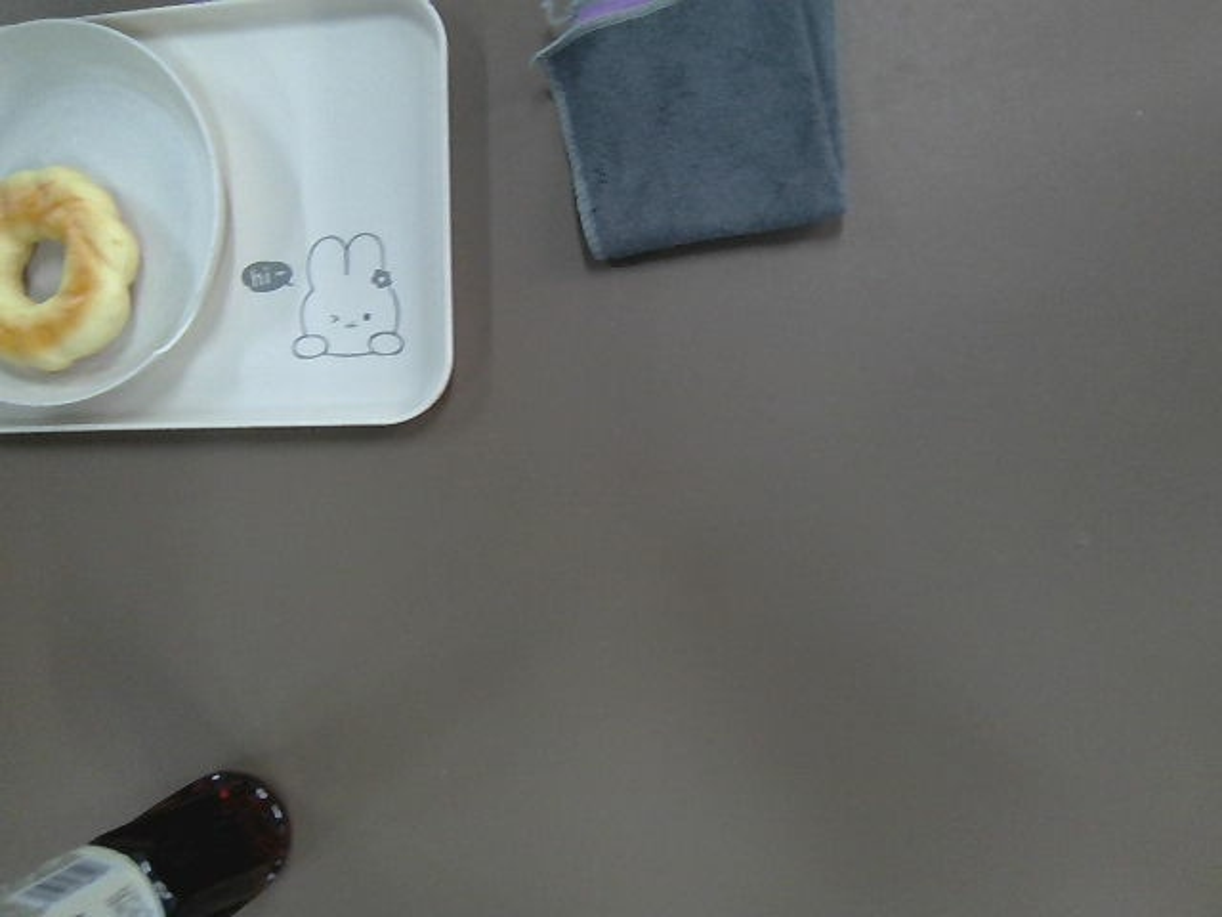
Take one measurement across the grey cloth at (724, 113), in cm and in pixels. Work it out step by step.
True size ≈ 12.9 cm
Opposite edges: (566, 142), (836, 94)
Size in the image = √((836 − 566)² + (142 − 94)²) = 274 px
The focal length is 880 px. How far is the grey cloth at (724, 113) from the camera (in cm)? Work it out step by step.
Distance from the camera = focal length × true size ÷ size in the image = 880 × 12.9 ÷ 274 = 41.4 cm
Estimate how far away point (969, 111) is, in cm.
40.5
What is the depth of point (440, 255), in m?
0.444
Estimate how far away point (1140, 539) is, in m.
0.390
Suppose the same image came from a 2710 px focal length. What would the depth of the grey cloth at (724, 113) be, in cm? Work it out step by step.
Distance from the camera = focal length × true size ÷ size in the image = 2710 × 12.9 ÷ 274 = 127.6 cm
